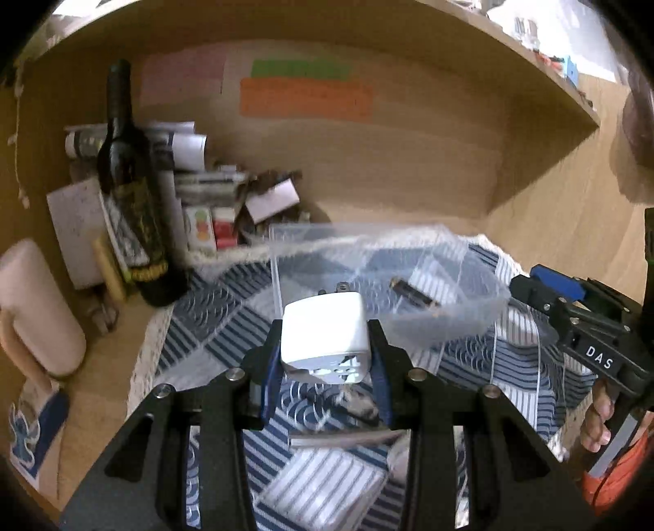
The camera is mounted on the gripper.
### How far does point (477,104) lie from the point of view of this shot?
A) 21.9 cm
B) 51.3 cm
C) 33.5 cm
C

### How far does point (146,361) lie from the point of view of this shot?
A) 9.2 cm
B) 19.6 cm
B

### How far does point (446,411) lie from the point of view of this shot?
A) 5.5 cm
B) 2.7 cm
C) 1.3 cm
A

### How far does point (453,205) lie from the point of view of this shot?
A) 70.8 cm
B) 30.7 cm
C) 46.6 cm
C

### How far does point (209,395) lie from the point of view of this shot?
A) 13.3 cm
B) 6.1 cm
B

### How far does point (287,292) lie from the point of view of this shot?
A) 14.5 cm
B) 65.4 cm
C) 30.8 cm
C

